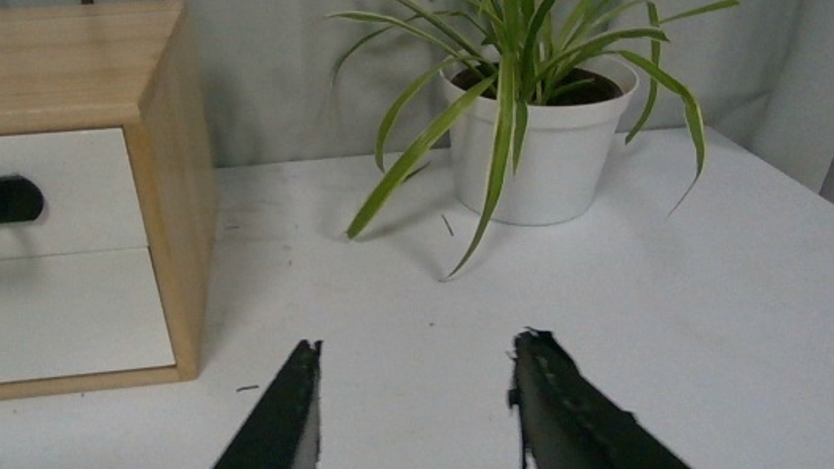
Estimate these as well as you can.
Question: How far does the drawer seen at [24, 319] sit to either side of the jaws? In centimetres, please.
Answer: 21.1 cm to the left

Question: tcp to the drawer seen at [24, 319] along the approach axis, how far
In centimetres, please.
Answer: 23.9 cm

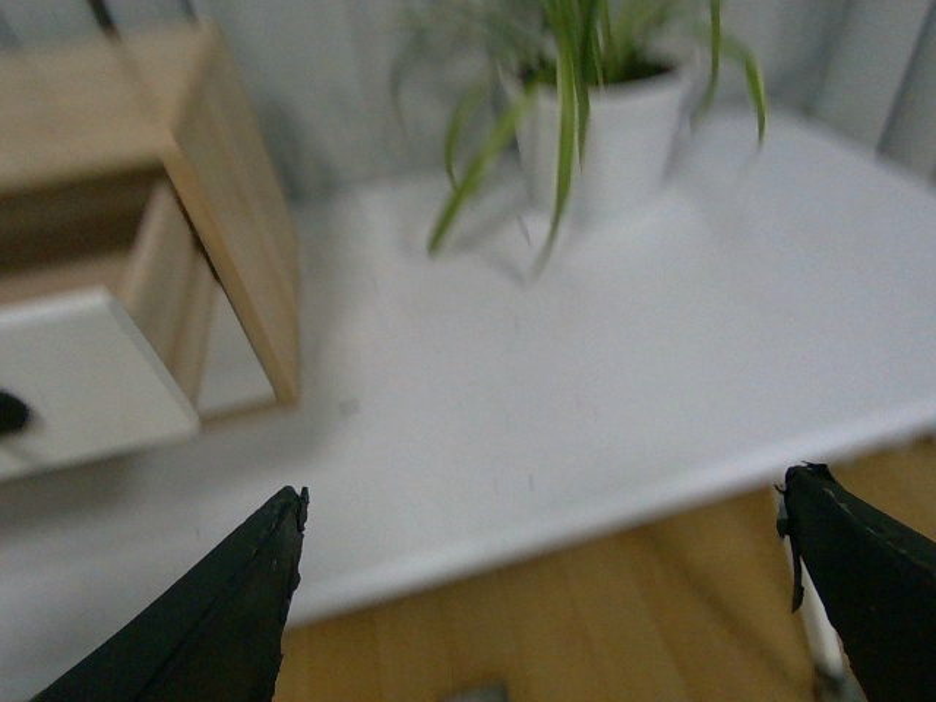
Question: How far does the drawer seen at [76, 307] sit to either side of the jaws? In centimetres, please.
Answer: 14.5 cm to the left

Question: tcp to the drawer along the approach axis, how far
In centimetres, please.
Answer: 10.7 cm

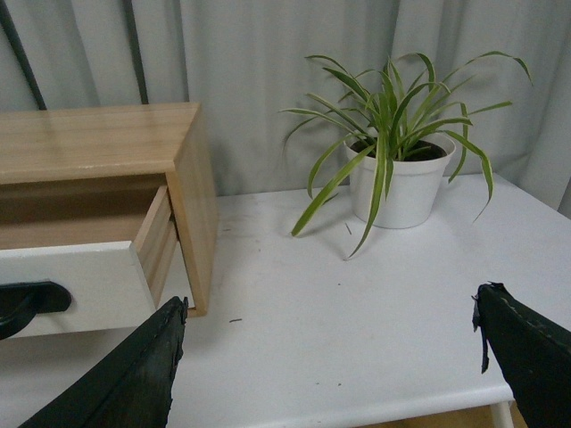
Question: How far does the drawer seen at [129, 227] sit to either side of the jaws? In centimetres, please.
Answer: 17.5 cm to the left

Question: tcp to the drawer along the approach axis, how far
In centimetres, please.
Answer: 24.4 cm

